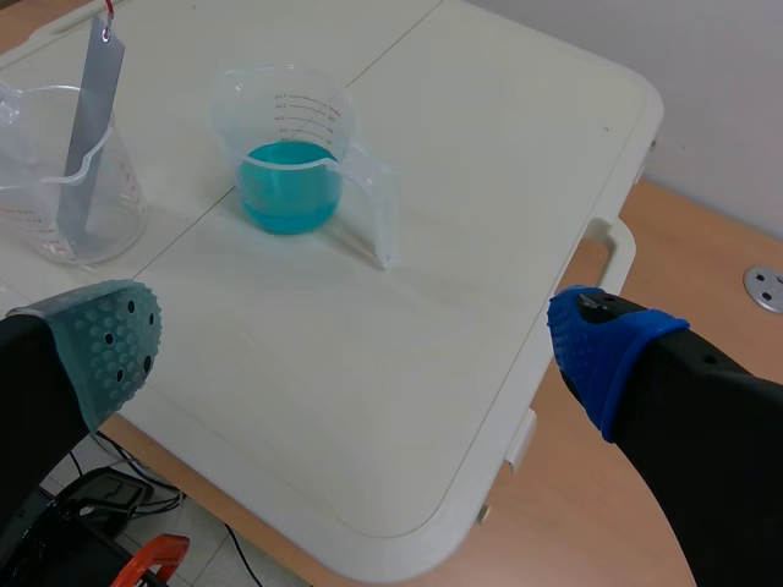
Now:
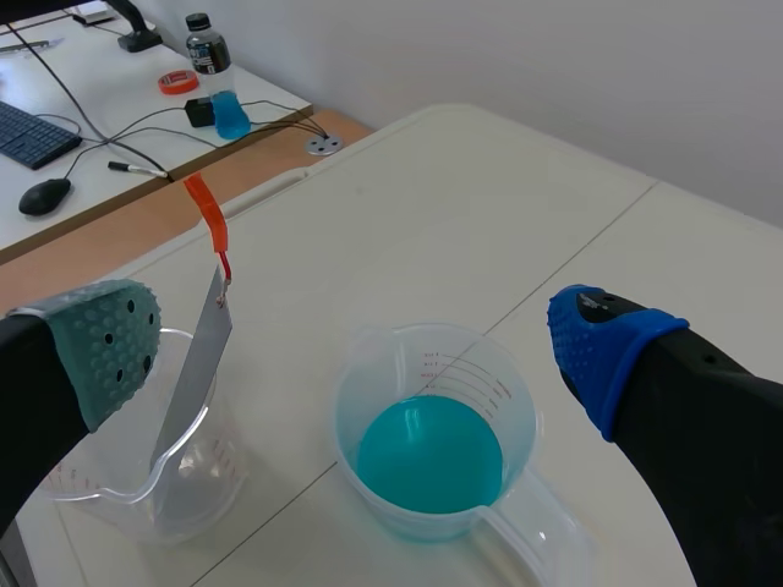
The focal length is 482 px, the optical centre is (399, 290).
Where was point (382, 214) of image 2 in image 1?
[219, 25]
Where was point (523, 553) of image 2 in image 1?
[362, 231]
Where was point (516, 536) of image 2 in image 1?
[357, 222]
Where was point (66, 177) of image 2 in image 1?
out of view
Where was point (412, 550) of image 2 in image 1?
[287, 242]
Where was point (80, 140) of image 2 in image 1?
out of view
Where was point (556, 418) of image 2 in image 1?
[378, 156]
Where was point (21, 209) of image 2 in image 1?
out of view
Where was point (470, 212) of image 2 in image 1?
[298, 21]
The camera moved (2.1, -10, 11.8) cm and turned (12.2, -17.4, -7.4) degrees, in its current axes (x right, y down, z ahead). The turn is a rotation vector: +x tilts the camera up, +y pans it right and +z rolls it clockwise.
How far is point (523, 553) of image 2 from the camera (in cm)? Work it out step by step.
In image 1: (362, 231)
Lens distortion: small
With the camera's turn undone = (362, 231) rotated by (-12.2, 17.4, 7.4) degrees = (512, 340)
Disparity in y = 340 − 553 = -213 px
Pixels from centre = 340 − 290 = 50 px
Depth = (focal length × move down − pixels from centre × move ahead) ÷ disparity = (482 × (-10) − 50 × 11.8) ÷ (-213) = (-4820 − 590) ÷ (-213) = -5410 ÷ (-213) = 25.4 cm
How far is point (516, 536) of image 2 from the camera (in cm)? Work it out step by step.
In image 1: (357, 222)
Lens distortion: small
With the camera's turn undone = (357, 222) rotated by (-12.2, 17.4, 7.4) degrees = (508, 330)
Disparity in y = 330 − 536 = -206 px
Pixels from centre = 330 − 290 = 40 px
Depth = (focal length × move down − pixels from centre × move ahead) ÷ disparity = (482 × (-10) − 40 × 11.8) ÷ (-206) = (-4820 − 472) ÷ (-206) = -5292 ÷ (-206) = 25.7 cm
